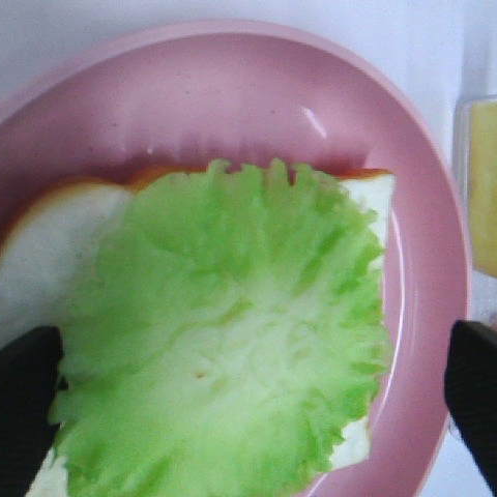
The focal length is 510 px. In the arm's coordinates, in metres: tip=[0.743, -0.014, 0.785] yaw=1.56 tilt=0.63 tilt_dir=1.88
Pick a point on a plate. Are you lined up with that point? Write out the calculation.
Plate: pixel (236, 83)
Spot straight below the gripper: (204, 328)
Gap right in the picture ≈ 0.021 m
Gap up in the picture ≈ 0.067 m
Picture right, in the arm's axes = (cos(yaw), sin(yaw)) = (cos(1.56), sin(1.56)) = (0.011, 1.000)
Picture up, in the arm's axes = (-sin(yaw), cos(yaw)) = (-1.000, 0.011)
Move = gap right × picture right + gap up × picture up = 0.021 × (0.011, 1.000) + 0.067 × (-1.000, 0.011) = (-0.067, 0.022) m
Target = tip + move = (0.743, -0.014) + (-0.067, 0.022) = (0.676, 0.008) m
Length of the move = √((-0.067)² + 0.022²) = 0.071 m
Lined up (within 0.02 m)? 0.071 ≥ 0.02, so no
